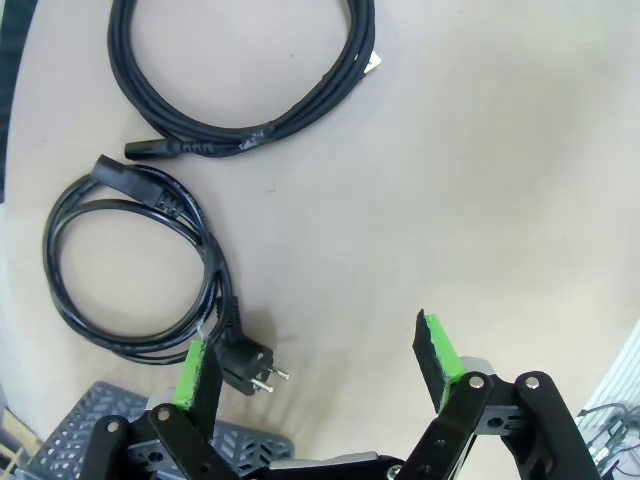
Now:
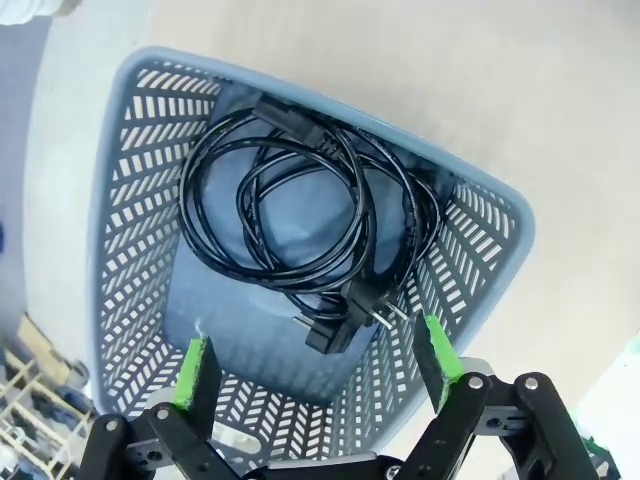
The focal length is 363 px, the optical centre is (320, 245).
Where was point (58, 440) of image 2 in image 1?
out of view
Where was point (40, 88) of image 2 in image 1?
out of view
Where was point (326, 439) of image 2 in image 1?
out of view
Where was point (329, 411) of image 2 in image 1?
out of view
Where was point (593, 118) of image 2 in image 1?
hidden
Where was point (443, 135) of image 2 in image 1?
[273, 420]
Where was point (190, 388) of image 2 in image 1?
on the gripper
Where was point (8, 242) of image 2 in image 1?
out of view
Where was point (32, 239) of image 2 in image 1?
out of view
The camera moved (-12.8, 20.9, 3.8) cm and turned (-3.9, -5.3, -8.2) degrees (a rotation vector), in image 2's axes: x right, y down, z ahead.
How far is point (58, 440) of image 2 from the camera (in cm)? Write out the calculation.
In image 1: out of view, so can't triangulate
Estimated depth ≈ 165.9 cm
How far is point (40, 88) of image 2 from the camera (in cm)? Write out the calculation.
In image 1: out of view, so can't triangulate
Estimated depth ≈ 108.5 cm
